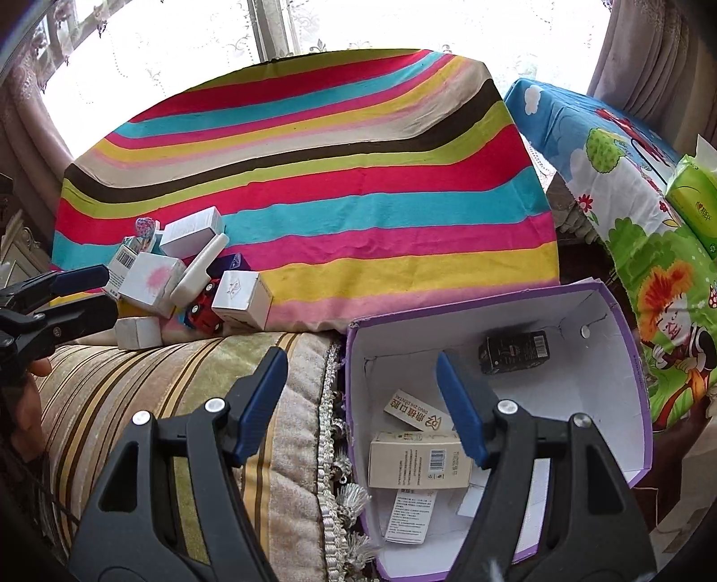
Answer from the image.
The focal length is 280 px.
> Find out if pixel (538, 203) is farther than 700mm from the camera
a. Yes b. No
b
> Could you check which is nearer to the camera, pixel (429, 452) or pixel (339, 150)?
a. pixel (339, 150) b. pixel (429, 452)
b
> How far off is pixel (267, 310) from whoever took this picture?
a. 546mm b. 256mm
b
> distance camera pixel (464, 132)
a. 179mm b. 256mm c. 367mm
c
> From where this photo was taken, how far away is pixel (371, 194)?
a. 347mm b. 608mm
a
> I want to know how far pixel (359, 77) is from the camera.
a. 354mm b. 519mm
b
> I want to know how far pixel (371, 194) is from pixel (538, 203).
a. 222mm b. 137mm
a
> How far is pixel (464, 132) to pixel (359, 77)?
a. 485mm b. 329mm c. 223mm d. 715mm
b
